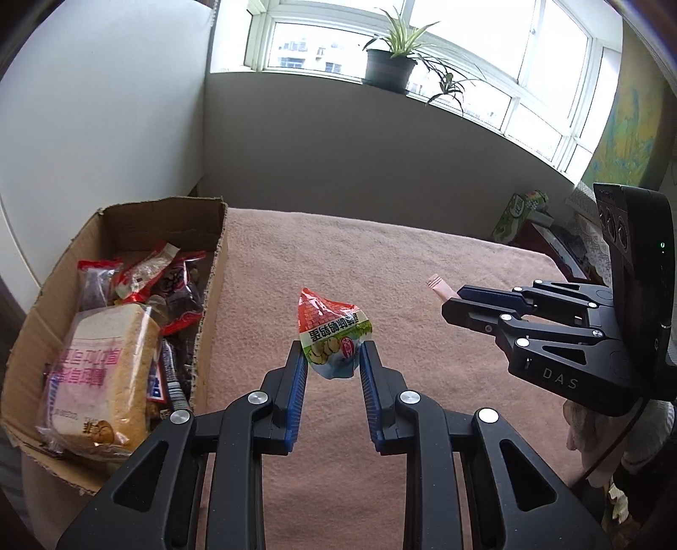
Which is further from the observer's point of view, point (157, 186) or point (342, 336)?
point (157, 186)

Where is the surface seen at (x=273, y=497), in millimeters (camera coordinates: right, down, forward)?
(-38, 137, 119)

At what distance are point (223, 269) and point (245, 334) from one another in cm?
7.0

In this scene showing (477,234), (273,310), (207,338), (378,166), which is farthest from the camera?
(477,234)

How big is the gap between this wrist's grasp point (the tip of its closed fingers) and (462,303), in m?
0.085

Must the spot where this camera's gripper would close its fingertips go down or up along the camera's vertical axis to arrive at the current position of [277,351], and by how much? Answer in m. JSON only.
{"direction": "down", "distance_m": 0.022}

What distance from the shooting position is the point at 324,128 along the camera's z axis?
627 mm

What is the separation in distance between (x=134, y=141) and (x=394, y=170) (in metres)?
0.692

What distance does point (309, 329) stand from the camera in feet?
0.363

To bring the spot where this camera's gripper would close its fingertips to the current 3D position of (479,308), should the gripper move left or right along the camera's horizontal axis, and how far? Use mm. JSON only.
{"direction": "right", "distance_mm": 89}

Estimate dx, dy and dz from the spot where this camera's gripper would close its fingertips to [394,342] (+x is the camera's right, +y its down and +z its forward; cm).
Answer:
(5.6, 2.1, 9.8)

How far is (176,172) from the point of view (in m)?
0.481

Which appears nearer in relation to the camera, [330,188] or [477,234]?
[330,188]

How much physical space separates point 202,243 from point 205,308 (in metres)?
0.142

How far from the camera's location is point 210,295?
0.156 m

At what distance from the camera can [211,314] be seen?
0.172 meters

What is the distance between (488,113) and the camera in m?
1.213

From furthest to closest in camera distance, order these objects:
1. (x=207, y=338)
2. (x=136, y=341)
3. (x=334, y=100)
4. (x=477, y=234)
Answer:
1. (x=477, y=234)
2. (x=334, y=100)
3. (x=207, y=338)
4. (x=136, y=341)

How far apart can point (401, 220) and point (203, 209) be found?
2.457 feet

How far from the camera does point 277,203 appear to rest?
2.547 ft

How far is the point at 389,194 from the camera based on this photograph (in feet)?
2.604

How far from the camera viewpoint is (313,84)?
1.753 ft

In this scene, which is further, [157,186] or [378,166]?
[378,166]

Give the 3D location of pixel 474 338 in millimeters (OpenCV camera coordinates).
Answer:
(153, 62, 249)

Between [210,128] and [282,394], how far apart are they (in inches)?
29.56

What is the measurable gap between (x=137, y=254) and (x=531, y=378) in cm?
35.6

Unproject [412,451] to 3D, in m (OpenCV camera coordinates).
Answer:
(0.022, 0.048, 0.060)
